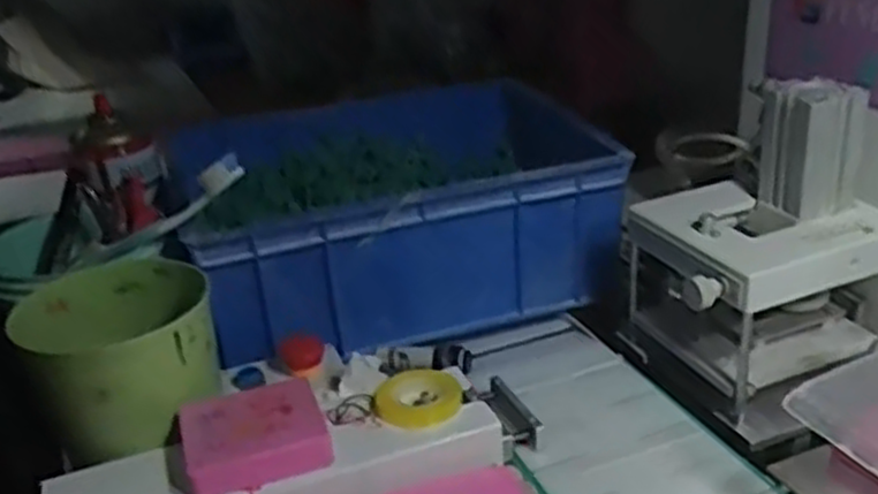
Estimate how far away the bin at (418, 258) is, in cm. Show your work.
Opposite edges: (182, 241), (630, 172)
True size ≈ 38.7 cm
Size in the image = √((630 − 182)² + (241 − 172)²) = 453 px
Focal length ≈ 880 px
Depth = focal length × true size ÷ size in the image = 880 × 38.7 ÷ 453 = 75.2 cm
